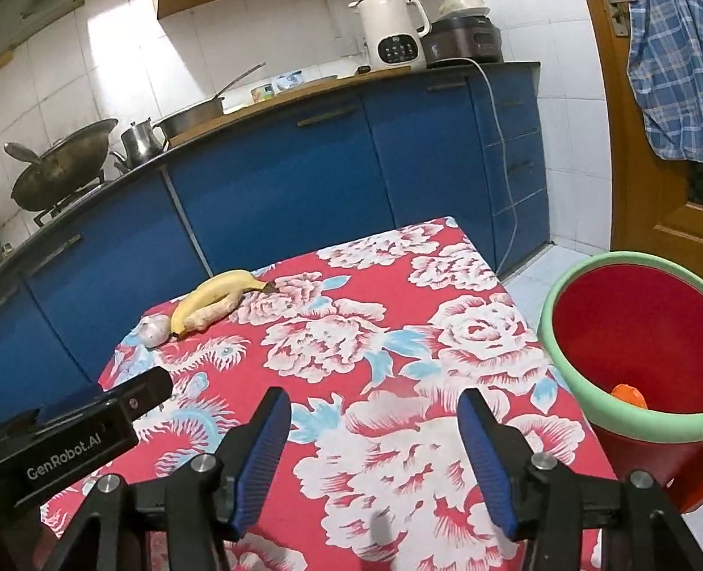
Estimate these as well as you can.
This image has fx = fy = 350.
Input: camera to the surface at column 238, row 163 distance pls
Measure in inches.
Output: 26.0 in
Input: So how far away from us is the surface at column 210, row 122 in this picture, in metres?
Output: 0.580 m
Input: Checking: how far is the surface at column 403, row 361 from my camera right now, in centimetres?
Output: 27.7 cm
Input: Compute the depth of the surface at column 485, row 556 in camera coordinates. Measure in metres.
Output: 0.128 m
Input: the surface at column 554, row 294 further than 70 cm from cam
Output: no
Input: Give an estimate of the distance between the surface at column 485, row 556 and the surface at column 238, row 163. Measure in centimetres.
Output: 72.4 cm
